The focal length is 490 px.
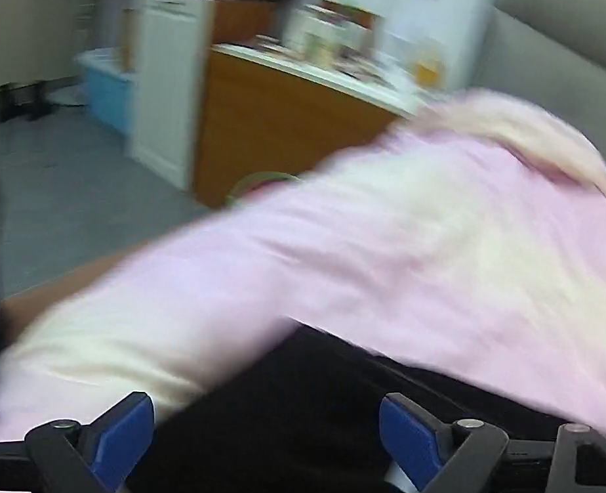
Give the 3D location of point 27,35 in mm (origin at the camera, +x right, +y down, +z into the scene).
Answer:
(-1443, -1172, 2145)

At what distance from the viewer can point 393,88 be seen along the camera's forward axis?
49.79 inches

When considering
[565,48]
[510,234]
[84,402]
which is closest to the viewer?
[84,402]

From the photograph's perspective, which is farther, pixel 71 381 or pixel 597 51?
pixel 597 51

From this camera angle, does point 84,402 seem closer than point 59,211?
Yes

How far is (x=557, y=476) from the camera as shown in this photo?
72mm

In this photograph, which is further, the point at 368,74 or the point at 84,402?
the point at 368,74

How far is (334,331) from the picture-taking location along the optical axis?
39.3 cm

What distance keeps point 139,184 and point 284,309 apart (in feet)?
4.868

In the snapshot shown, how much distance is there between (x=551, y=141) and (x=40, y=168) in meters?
1.743

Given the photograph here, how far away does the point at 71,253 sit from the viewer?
134.0 centimetres

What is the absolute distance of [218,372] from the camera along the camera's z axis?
1.064 feet

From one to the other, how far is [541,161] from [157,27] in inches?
53.83

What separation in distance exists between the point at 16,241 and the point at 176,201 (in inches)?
22.80

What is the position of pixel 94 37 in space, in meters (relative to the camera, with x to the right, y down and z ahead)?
(-1.100, -1.158, 2.303)

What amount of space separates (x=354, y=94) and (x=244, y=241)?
34.71 inches

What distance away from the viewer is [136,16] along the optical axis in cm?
163.5

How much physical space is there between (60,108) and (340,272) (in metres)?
2.336

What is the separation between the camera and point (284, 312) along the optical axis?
1.263 feet

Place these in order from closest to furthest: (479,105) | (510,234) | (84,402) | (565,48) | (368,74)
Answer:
(84,402) < (510,234) < (479,105) < (565,48) < (368,74)

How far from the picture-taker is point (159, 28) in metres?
1.553

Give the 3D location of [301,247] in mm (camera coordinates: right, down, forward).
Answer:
(-1, 1, 438)

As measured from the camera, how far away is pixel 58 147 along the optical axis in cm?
187.4
